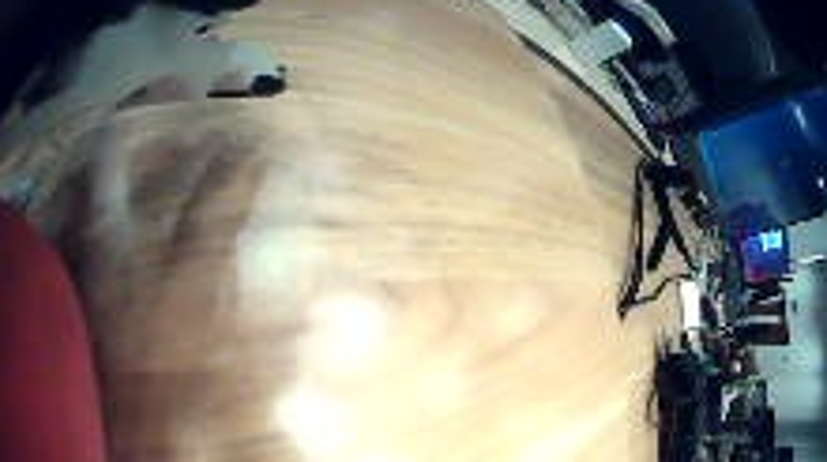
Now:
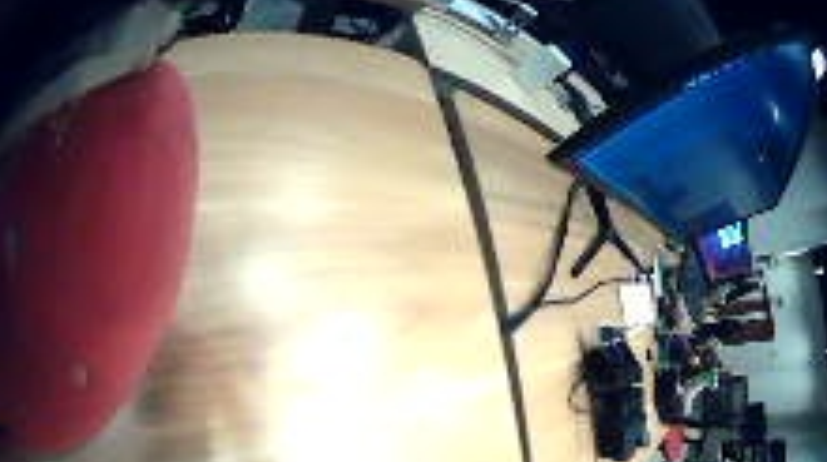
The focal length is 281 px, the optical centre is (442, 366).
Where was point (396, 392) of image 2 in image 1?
[532, 434]
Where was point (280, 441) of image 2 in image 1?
out of view
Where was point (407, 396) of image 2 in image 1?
[544, 438]
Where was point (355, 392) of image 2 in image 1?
[480, 442]
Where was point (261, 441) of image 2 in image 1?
out of view
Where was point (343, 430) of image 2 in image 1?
out of view
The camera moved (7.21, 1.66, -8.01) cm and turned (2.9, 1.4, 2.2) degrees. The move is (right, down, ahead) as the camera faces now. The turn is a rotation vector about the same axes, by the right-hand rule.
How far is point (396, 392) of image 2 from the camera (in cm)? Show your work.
In image 1: (532, 434)
Lens distortion: small
Without the rotation = (532, 434) rotated by (-2.9, -1.4, -2.2) degrees = (528, 445)
Parallax in x = 528 − 396 = 132 px
Pixels from centre = 528 − 442 = 86 px
Depth = (focal length × move right − pixels from centre × move ahead) ÷ parallax = (281 × 7.21 − 86 × (-8.01)) ÷ 132 = (2026.01 − (-688.86)) ÷ 132 = 2714.87 ÷ 132 = 20.6 cm
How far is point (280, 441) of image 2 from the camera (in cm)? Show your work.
In image 1: out of view, so can't triangulate
Depth by eye ≈ 15.6 cm
